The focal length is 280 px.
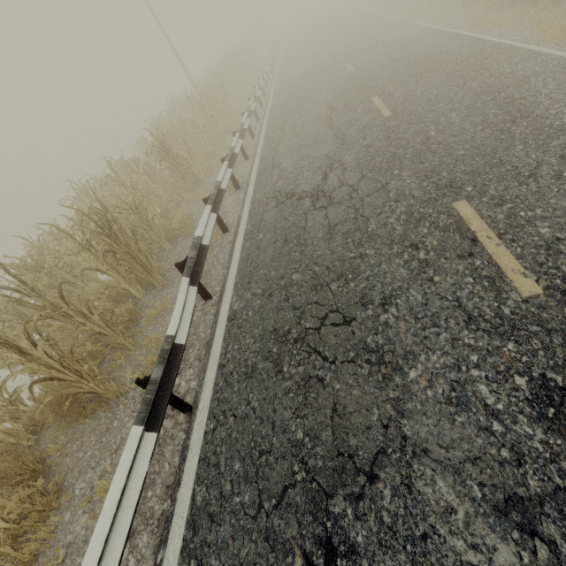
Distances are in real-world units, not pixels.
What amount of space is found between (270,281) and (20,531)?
13.8ft

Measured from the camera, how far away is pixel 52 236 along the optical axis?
7836 mm

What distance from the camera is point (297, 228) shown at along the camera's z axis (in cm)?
508

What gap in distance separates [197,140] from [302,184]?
854cm

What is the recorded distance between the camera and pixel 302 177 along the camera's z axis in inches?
252

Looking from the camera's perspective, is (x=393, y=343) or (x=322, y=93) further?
(x=322, y=93)

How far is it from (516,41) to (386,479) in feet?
37.2

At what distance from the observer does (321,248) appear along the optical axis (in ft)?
14.5

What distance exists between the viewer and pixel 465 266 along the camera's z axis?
10.6ft

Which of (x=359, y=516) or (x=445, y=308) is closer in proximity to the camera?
(x=359, y=516)

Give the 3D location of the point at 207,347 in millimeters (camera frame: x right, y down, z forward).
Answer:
(-1106, 938, 4141)

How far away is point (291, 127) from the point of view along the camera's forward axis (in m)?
9.14

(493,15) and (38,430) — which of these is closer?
(38,430)

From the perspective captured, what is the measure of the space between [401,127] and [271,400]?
244 inches

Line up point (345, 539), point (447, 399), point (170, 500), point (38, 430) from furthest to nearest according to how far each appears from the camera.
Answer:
point (38, 430) > point (170, 500) > point (447, 399) > point (345, 539)

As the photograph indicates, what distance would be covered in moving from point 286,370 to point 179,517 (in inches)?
66.0

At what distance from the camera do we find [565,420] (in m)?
2.05

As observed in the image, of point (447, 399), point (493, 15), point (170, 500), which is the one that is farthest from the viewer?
point (493, 15)

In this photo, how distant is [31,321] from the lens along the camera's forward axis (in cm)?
340

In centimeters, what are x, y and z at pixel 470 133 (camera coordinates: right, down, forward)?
(335, -267, 505)

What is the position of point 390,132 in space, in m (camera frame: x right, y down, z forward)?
(2.36, -3.31, 6.20)

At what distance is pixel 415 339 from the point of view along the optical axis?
2873 mm
